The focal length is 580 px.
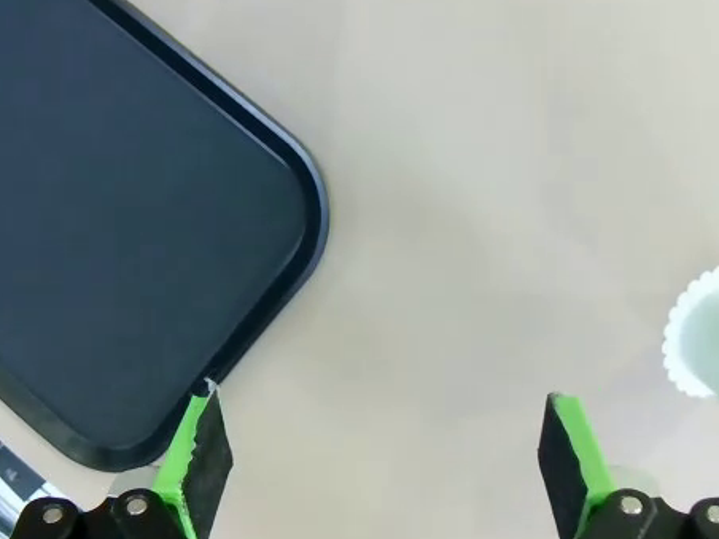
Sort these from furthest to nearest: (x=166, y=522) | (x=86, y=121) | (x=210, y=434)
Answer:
(x=86, y=121) > (x=210, y=434) > (x=166, y=522)

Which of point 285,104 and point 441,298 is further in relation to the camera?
point 441,298

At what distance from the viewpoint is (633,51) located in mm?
319

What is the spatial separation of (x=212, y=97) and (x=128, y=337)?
0.159 meters

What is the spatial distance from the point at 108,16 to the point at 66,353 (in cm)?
21.8

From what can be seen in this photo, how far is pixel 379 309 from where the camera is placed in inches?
13.71

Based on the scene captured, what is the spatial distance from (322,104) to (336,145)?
0.026 meters

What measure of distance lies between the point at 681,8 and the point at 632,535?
0.359m

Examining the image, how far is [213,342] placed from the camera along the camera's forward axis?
13.67 inches

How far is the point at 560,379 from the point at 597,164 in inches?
5.59

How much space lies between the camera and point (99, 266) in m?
0.336

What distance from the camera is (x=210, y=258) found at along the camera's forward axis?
0.337 meters

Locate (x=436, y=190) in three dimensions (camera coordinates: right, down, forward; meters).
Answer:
(0.045, -0.047, 0.334)

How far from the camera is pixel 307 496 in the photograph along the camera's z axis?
375 millimetres

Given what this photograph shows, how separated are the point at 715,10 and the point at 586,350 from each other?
0.253 metres

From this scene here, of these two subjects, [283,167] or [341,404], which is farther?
[341,404]

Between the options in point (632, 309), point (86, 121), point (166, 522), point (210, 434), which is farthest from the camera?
point (632, 309)

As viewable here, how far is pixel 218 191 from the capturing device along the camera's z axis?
329mm

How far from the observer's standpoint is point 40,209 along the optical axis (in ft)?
1.075

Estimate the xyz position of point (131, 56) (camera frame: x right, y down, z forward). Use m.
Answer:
(-0.137, -0.126, 0.310)

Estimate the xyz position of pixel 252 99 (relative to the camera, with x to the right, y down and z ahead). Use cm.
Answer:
(-6.3, -9.8, 32.0)

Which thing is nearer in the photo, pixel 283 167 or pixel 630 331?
pixel 283 167

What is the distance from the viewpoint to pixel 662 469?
383 millimetres
